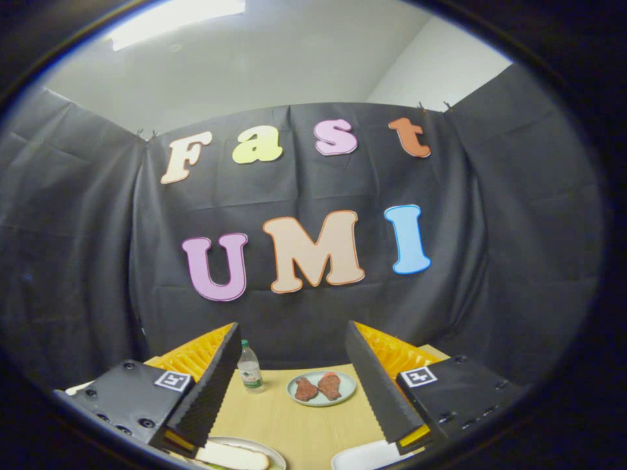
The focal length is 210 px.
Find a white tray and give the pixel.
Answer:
(360,457)

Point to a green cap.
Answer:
(245,344)

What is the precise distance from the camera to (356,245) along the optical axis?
2.716ft

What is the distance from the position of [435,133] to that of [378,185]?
57.2 cm

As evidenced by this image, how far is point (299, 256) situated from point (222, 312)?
0.417 meters

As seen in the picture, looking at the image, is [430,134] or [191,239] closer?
[191,239]

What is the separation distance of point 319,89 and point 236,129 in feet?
4.266

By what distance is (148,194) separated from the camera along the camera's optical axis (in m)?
0.851

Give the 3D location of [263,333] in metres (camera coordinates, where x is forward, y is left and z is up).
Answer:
(0.755, 0.194, -0.454)

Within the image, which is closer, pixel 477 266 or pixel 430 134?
pixel 477 266

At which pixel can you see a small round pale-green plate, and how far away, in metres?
(350, 390), 0.455 metres

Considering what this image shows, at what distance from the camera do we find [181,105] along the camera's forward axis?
1.441 m

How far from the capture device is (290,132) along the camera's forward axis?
0.916 m

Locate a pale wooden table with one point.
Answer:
(291, 424)

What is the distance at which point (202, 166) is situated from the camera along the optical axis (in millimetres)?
887

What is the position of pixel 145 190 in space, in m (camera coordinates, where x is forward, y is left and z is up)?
(0.855, 0.875, 0.287)

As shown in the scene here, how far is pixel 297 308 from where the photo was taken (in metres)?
0.779

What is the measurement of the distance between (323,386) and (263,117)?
1336 mm

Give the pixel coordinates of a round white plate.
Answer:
[272, 451]

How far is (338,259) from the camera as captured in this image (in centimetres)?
81.4

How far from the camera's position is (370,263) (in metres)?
0.817
